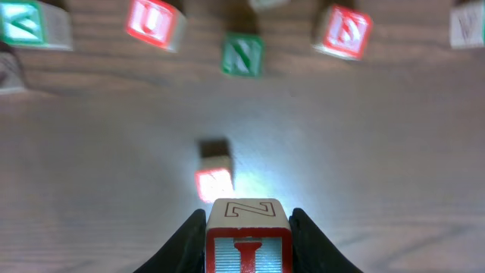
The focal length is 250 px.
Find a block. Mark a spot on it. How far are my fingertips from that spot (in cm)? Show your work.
Where the fingertips would meet: pixel (242, 223), depth ≈ 9.5 cm
Block: pixel (248, 239), depth ≈ 7.2 cm
Forward = object depth - fingertip depth = 7.2 - 9.5 = -2.3 cm
Right of the fingertips ≈ 0.2 cm
Down from the fingertips ≈ -0.3 cm
Distance = √(forward² + right² + down²) = √((-2.3)² + 0.2² + (-0.3)²) = 2.3 cm
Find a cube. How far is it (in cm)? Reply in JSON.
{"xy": [345, 26], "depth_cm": 18.0}
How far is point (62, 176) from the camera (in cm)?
24.2
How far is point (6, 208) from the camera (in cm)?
25.0
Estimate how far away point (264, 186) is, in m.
0.249
